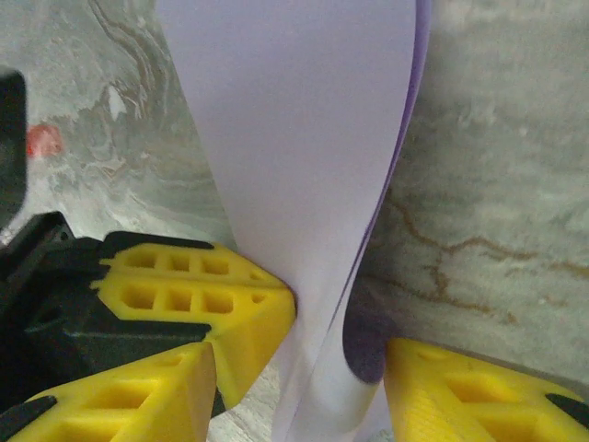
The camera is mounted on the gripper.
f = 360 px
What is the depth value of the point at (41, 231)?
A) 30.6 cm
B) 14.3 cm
B) 14.3 cm
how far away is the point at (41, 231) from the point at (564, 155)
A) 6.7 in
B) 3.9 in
A) 6.7 in
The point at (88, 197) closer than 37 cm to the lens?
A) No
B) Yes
B) Yes
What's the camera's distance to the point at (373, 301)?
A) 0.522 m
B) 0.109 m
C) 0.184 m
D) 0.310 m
B) 0.109 m
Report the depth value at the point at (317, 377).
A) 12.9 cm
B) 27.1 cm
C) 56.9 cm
A) 12.9 cm
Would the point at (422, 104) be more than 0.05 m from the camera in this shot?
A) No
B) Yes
B) Yes
